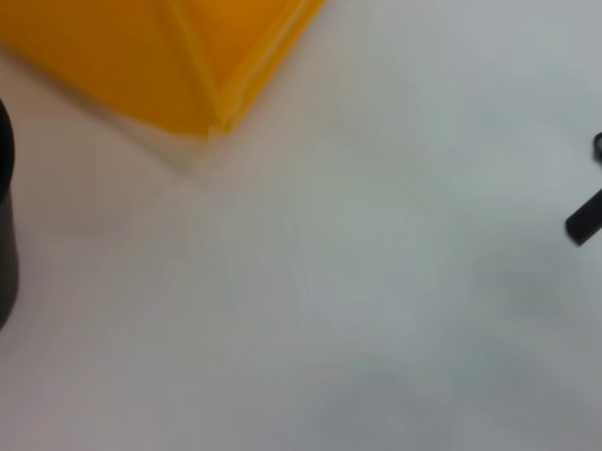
The camera sees the point at (193, 211) at a depth of 13.9 inches.
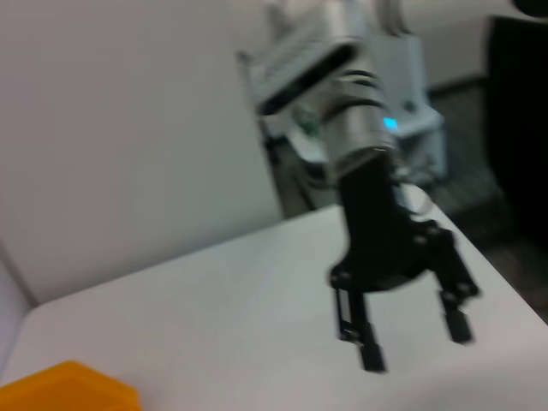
The camera sees the point at (209, 218) at a depth of 30.2 inches.
